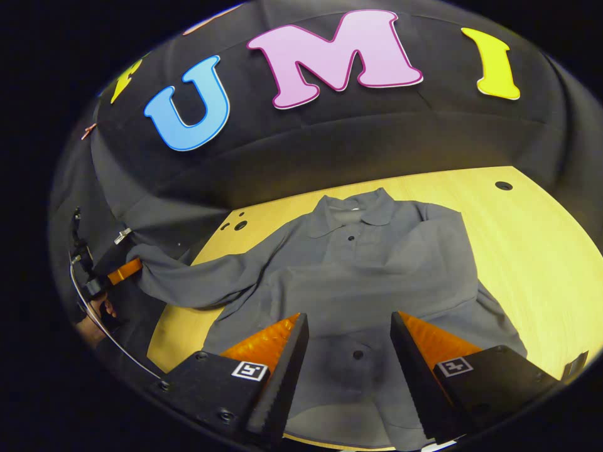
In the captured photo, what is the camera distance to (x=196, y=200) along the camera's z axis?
0.686 metres

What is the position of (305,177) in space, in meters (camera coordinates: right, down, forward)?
(0.009, -0.170, 0.616)

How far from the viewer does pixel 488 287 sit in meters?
0.189

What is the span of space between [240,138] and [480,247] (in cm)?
64.7

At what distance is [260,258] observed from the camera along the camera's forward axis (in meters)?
0.472

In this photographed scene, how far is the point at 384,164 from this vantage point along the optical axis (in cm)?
52.7

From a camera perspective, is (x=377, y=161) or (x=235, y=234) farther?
(x=235, y=234)

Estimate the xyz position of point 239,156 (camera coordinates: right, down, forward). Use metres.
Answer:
(-0.196, -0.237, 0.561)

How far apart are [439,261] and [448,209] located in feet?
0.545

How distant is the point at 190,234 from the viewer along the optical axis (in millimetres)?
774

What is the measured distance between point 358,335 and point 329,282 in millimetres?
120

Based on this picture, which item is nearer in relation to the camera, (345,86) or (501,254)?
(501,254)

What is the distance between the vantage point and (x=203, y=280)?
41.6cm

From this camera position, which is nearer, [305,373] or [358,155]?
[305,373]

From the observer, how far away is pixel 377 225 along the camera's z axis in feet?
1.376

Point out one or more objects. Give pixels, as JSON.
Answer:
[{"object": "worktop", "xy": [542, 251]}]

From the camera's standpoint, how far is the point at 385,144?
466 mm

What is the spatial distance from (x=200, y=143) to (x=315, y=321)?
593 mm
